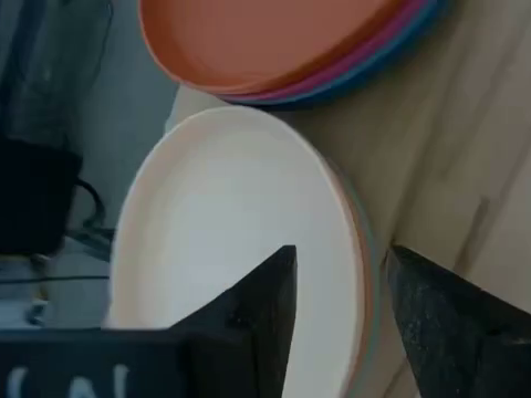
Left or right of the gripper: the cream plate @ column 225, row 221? left
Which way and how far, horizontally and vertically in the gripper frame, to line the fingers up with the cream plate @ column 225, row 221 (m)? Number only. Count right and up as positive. [-0.071, -0.037]
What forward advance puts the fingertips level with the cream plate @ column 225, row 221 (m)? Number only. 0.122
